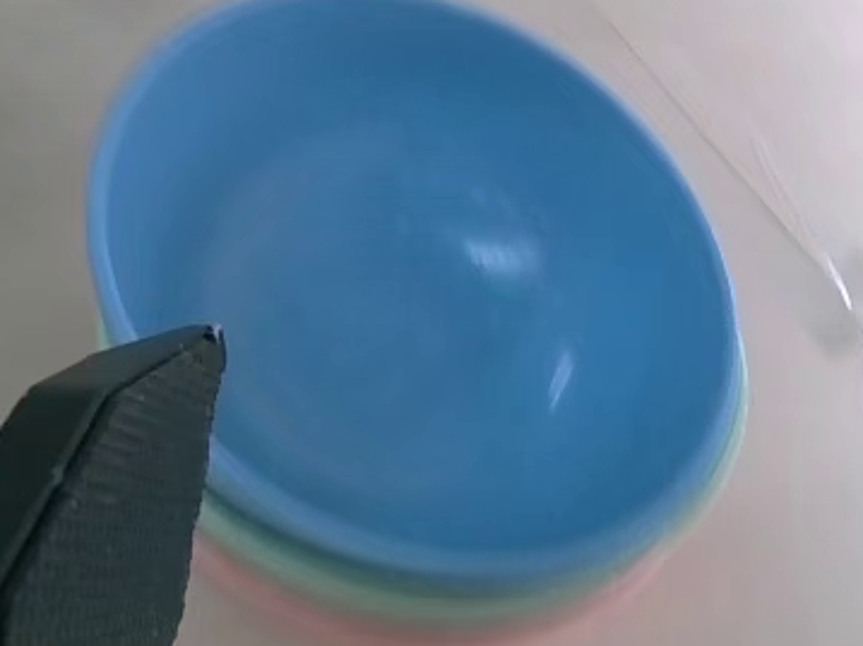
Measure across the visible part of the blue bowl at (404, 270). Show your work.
True size ≈ 15.2 cm
Edge pixels: (224, 9), (606, 563)
Size in pixels = √((606 - 224)² + (563 - 9)²) = 673 px
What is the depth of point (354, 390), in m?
0.23
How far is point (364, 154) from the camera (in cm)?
25.3
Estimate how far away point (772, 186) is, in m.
0.37
